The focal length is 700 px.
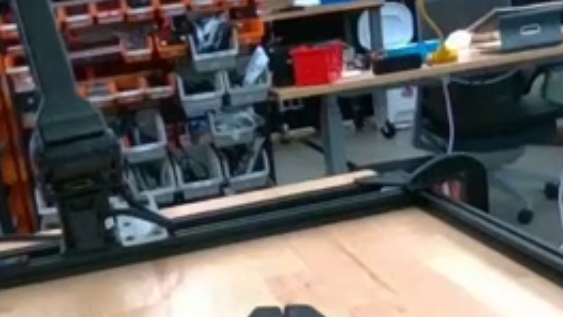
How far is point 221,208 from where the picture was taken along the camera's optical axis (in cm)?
79.3

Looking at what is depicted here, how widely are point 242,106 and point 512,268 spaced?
1.679 m

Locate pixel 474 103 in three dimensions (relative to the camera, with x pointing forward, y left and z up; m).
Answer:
(2.875, -0.761, 0.213)

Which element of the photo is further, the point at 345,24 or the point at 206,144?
the point at 345,24

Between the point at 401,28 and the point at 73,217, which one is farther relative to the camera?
the point at 401,28

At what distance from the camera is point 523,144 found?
9.789ft

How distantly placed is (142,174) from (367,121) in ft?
6.302

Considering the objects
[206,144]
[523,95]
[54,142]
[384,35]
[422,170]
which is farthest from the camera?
[384,35]

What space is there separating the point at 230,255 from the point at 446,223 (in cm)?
22.1

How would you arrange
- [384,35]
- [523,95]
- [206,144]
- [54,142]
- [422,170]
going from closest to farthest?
[54,142]
[422,170]
[206,144]
[523,95]
[384,35]

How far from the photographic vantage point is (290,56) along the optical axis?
2387 mm

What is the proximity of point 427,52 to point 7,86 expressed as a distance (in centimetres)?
146.6

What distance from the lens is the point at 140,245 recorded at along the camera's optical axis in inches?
27.89

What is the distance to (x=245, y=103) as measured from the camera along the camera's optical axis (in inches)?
87.05

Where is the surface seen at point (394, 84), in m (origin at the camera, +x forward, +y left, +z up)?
(2.331, -0.363, 0.237)

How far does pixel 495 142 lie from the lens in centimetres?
292.4

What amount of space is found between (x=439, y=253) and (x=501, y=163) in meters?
2.559

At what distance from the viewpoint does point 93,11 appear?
2.139m

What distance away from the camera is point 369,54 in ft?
8.316

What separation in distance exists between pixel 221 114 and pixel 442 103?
1.073 m

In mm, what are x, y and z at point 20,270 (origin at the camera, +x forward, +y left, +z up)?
(675, 267, -114)

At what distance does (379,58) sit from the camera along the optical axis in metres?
2.462

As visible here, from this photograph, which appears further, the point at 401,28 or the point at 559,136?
the point at 401,28
